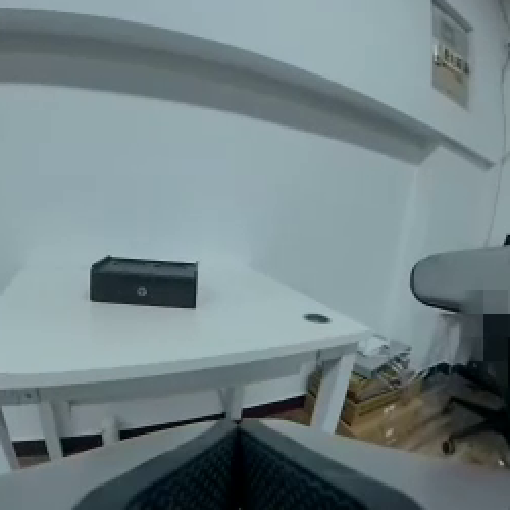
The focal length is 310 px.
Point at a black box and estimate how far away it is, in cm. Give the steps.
Location: (143, 284)
Opposite edges: (89, 278), (197, 287)
Size in the image = √((197 − 89)² + (287 − 278)²) = 108 px
Actual size ≈ 25.2 cm
Distance = focal length × actual size / size in the image = 310 × 25.2 / 108 = 72.3 cm
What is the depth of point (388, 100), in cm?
112.9
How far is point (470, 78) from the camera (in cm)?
135.7
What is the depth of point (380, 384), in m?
1.27
